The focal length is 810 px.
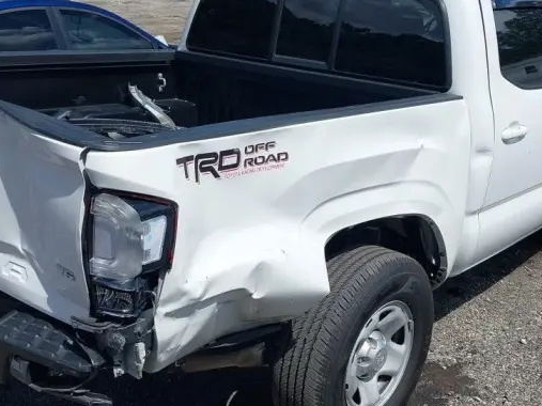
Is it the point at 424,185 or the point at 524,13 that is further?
the point at 524,13

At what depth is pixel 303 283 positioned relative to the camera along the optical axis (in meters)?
2.85

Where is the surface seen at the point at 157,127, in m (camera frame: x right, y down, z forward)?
(-0.60, -0.40, 4.29)

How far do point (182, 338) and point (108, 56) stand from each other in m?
2.48

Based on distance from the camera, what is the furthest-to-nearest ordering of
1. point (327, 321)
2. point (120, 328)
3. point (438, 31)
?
point (438, 31)
point (327, 321)
point (120, 328)

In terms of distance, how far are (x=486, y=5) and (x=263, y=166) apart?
5.77 feet

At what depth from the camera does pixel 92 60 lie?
15.1 ft

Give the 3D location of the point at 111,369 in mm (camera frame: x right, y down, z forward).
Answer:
(-523, 546, 2636)

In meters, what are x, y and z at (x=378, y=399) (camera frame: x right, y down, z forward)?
(0.47, 0.86, 3.56)

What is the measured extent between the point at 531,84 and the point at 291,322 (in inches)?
79.2

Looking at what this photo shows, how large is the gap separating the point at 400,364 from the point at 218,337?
1.09 m

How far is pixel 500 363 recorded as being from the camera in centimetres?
441

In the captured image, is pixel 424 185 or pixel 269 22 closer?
pixel 424 185

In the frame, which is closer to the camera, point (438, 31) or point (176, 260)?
point (176, 260)

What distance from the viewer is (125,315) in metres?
2.49

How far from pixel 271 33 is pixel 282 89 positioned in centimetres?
34

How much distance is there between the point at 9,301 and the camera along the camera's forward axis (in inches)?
115

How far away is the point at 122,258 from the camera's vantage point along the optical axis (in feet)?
7.98

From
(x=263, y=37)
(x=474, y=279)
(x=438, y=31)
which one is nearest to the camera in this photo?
(x=438, y=31)

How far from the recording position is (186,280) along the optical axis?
255cm

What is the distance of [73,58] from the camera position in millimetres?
4498

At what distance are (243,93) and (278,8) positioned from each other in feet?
1.69

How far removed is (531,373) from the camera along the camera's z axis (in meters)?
4.34
